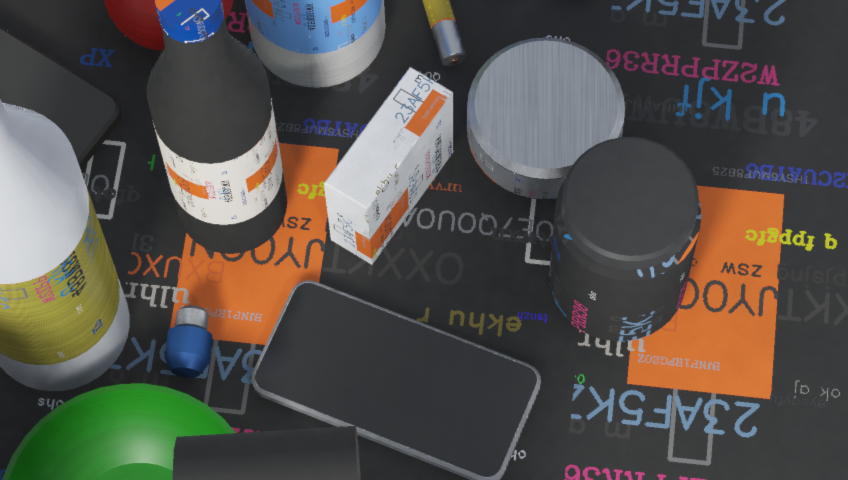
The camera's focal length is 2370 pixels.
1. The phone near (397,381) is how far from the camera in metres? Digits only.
1.24
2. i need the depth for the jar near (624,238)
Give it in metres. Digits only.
1.16
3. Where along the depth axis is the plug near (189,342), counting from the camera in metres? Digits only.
1.23
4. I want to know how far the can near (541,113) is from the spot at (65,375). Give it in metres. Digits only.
0.29
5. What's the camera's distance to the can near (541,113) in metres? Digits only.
1.27
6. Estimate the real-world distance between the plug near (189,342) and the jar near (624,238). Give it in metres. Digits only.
0.24
